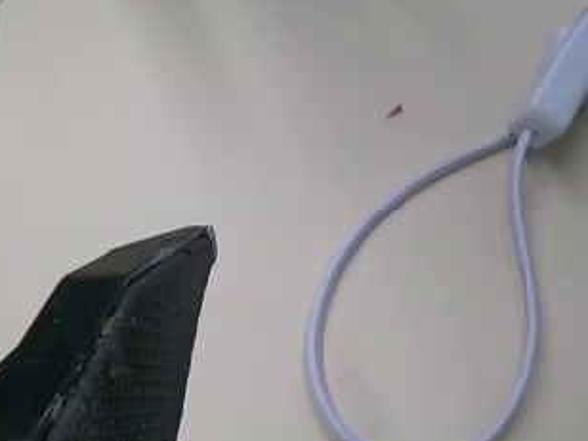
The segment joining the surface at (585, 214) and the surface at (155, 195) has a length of 0.135 metres.
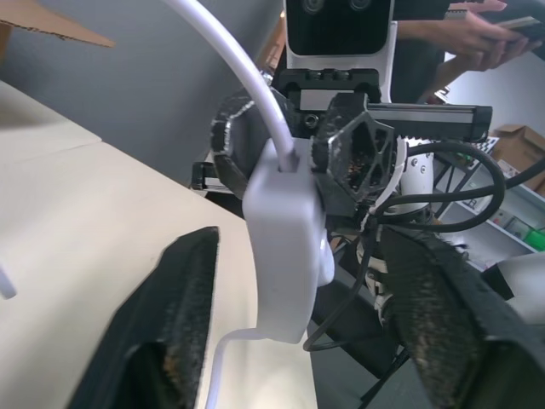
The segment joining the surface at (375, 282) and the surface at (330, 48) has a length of 0.269 metres.
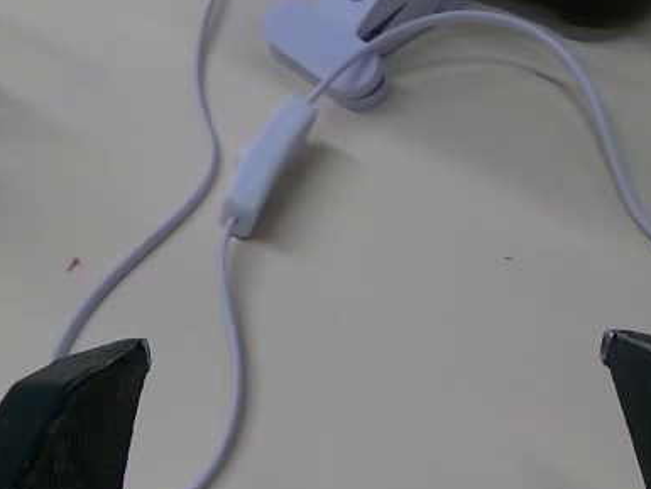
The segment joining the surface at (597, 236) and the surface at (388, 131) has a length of 0.097 metres.
